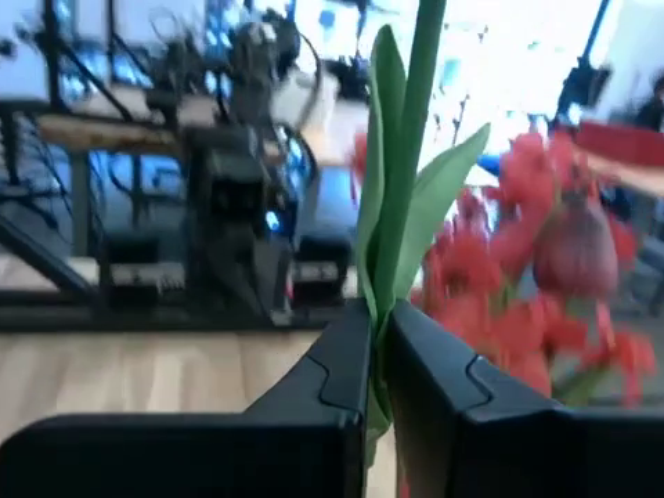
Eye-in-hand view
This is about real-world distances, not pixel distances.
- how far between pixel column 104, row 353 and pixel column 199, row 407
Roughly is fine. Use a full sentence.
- Pixel column 199, row 407 lies at a distance from pixel column 104, row 353 of about 14 centimetres.
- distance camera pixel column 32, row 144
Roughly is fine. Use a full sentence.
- Pixel column 32, row 144 is at a depth of 147 centimetres.
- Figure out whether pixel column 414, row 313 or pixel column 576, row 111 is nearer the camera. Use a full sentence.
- Between pixel column 576, row 111 and pixel column 414, row 313, the one that comes first in depth is pixel column 414, row 313.
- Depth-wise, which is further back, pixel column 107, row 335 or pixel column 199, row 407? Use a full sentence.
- Comparing how far pixel column 107, row 335 and pixel column 199, row 407 are from the camera, the farther is pixel column 107, row 335.
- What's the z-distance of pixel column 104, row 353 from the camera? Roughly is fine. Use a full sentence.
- Looking through the camera, pixel column 104, row 353 is about 52 centimetres away.
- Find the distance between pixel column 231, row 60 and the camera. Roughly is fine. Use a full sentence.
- Pixel column 231, row 60 sits 49 centimetres from the camera.
